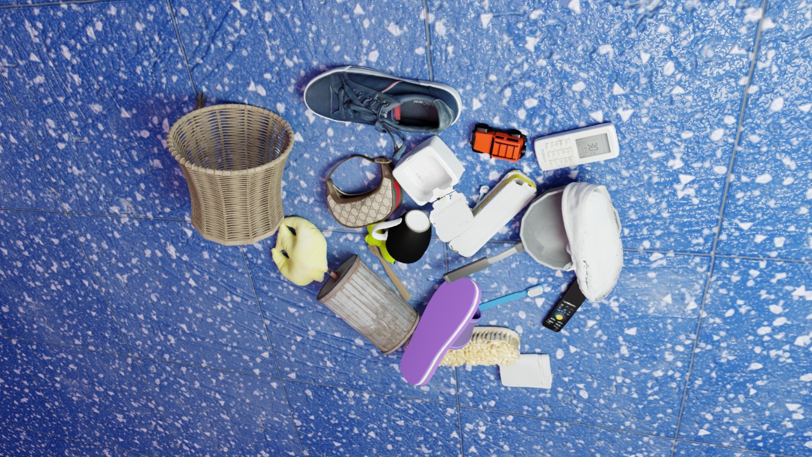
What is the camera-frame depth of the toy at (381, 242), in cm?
122.9
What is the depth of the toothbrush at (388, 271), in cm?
128.3
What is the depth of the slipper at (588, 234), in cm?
102.2
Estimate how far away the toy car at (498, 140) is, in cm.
103.2
